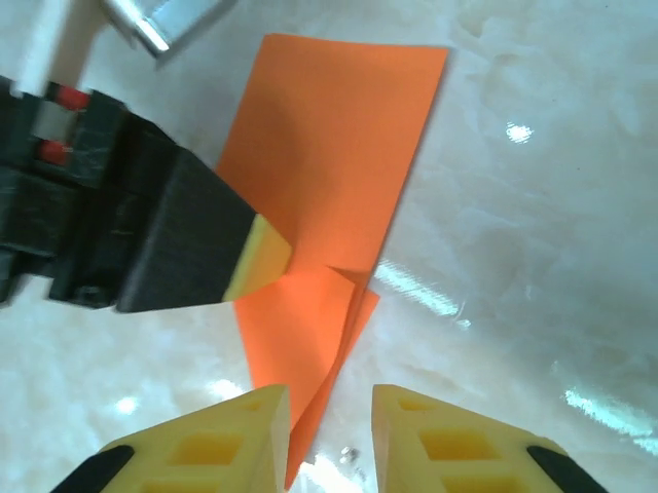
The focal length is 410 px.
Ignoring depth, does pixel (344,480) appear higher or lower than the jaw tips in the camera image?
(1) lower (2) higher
1
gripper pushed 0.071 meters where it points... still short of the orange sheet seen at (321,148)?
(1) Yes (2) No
1
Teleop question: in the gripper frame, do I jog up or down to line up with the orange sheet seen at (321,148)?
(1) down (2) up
2
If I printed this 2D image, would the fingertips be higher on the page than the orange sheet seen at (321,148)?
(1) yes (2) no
2
